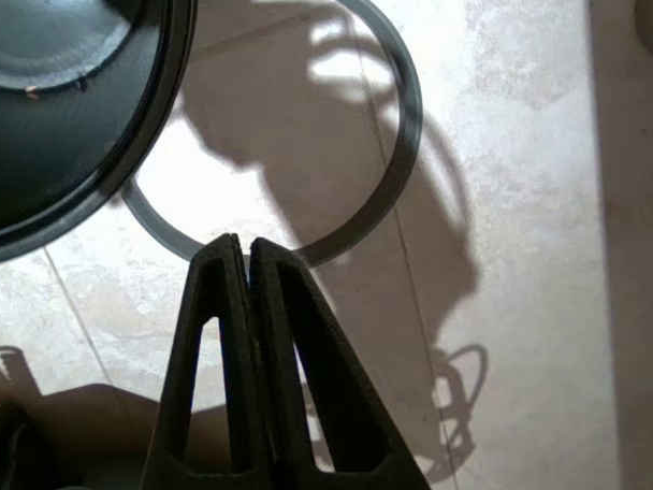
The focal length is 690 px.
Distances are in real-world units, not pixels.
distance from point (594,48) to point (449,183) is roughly 5.8 in
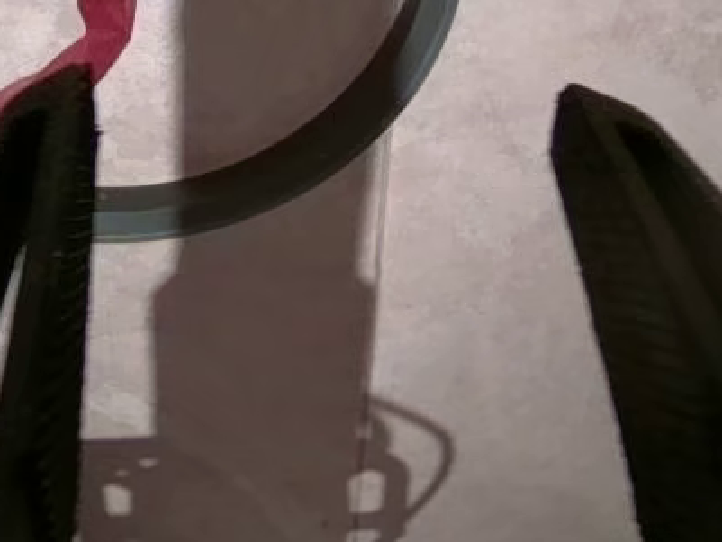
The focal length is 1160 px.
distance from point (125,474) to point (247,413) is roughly 3.2 in
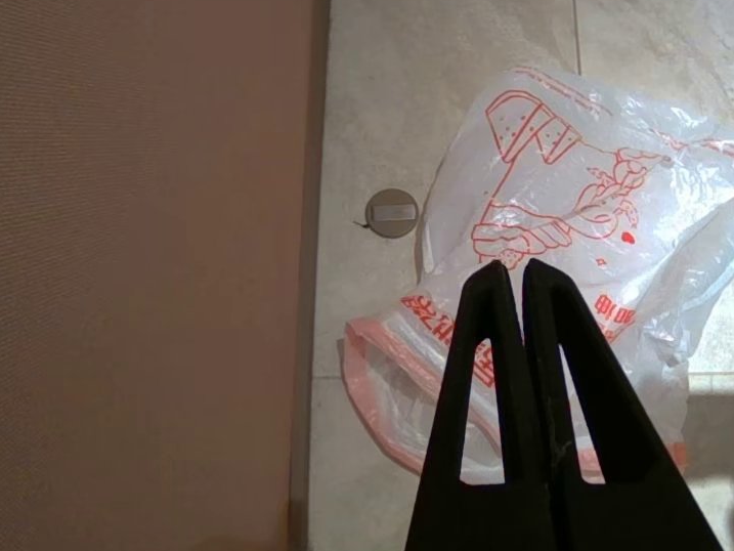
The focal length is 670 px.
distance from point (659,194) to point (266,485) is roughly 19.4 in
